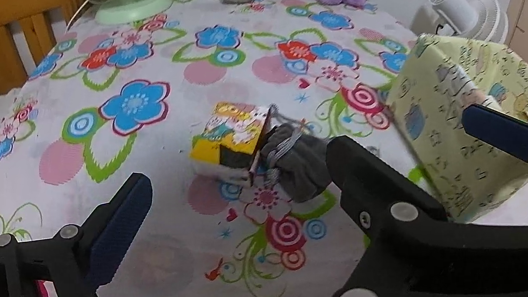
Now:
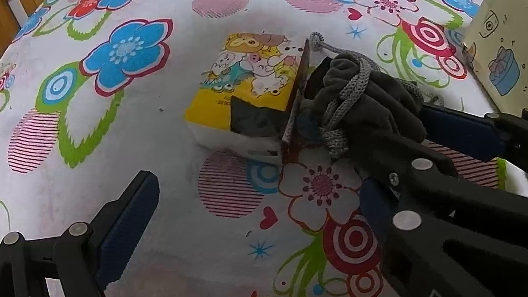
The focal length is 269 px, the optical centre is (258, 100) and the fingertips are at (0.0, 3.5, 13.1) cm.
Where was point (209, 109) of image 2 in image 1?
[205, 151]
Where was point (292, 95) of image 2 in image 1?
[257, 144]
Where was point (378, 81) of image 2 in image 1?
[304, 140]
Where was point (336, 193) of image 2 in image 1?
[275, 202]
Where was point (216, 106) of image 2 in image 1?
[210, 149]
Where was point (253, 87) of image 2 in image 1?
[233, 138]
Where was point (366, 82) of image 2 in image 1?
[294, 142]
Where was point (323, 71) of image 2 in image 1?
[271, 133]
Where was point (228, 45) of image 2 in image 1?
[217, 110]
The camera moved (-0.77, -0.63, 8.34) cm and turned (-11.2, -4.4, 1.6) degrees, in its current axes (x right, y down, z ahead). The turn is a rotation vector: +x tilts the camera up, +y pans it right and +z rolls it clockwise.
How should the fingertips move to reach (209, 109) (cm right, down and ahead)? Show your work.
In image 1: (205, 151)
Lens distortion: too large to triangulate
Estimated depth ~ 12.3 cm
Right of the camera = (x - centre x) * depth / focal length = (209 - 258) * 12.3 / 269 = -2.2 cm
Down from the camera = (y - centre y) * depth / focal length = (109 - 100) * 12.3 / 269 = 0.4 cm
Offset = (right, down, depth) - fingertips = (-2.2, 0.4, 12.3) - (0.0, 3.5, 13.1) = (-2.2, -3.1, -0.8) cm
Between the fingers? no
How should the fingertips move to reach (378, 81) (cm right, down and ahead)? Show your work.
In image 1: (304, 140)
Lens distortion: too large to triangulate
Estimated depth ~ 11.8 cm
Right of the camera ~ 5.7 cm
Down from the camera ~ -0.9 cm
Offset = (right, down, depth) - fingertips = (5.7, -0.9, 11.8) - (0.0, 3.5, 13.1) = (5.7, -4.4, -1.3) cm
Between the fingers? no
